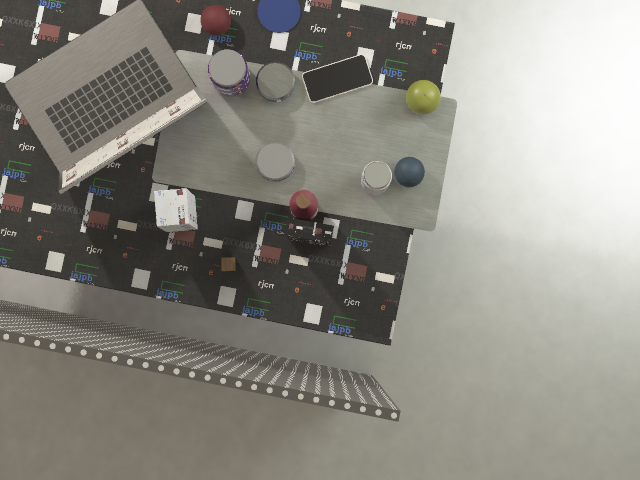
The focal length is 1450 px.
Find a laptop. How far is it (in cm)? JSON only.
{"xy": [104, 93], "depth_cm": 319.4}
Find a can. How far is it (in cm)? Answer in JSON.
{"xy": [275, 161], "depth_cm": 316.3}
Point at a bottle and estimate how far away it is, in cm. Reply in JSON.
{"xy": [304, 205], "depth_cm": 296.2}
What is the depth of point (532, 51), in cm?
409.0
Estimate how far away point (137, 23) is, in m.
3.202
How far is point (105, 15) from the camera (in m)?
3.216
